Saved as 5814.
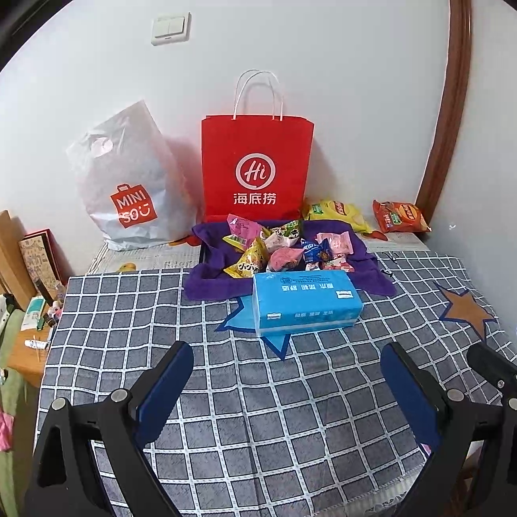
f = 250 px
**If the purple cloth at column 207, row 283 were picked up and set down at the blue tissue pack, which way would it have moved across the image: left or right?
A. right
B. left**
A

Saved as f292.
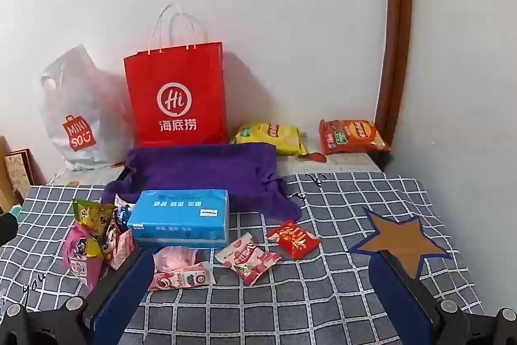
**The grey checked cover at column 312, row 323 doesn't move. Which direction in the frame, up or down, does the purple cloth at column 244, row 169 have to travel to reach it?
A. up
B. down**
B

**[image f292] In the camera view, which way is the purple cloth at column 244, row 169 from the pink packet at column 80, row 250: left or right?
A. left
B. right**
B

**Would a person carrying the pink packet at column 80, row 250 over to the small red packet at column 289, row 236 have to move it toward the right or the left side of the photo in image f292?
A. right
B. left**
A

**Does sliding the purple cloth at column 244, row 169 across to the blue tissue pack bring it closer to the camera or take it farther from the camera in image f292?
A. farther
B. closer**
B

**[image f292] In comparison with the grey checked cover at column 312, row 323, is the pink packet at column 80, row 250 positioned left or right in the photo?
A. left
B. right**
A

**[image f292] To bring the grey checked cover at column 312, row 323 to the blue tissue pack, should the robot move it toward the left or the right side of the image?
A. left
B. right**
A

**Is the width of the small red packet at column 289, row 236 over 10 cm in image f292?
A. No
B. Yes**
A

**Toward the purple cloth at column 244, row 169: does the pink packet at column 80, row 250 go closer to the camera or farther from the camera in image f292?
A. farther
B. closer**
A

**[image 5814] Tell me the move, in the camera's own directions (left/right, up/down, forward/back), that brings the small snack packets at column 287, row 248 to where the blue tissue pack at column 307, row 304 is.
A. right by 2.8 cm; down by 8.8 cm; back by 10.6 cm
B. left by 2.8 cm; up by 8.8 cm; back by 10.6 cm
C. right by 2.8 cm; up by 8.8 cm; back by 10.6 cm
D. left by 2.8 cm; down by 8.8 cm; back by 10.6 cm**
A

